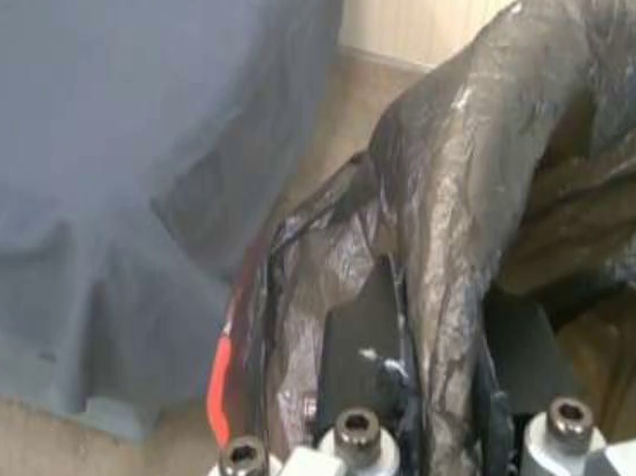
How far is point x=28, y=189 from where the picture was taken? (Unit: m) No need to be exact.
approx. 0.43 m
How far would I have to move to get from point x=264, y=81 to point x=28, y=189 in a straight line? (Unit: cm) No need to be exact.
approx. 25 cm
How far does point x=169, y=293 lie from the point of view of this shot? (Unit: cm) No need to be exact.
approx. 46 cm
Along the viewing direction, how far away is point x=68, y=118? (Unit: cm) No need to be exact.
approx. 48 cm
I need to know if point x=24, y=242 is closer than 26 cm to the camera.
no
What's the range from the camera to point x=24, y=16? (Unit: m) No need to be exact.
approx. 0.57 m
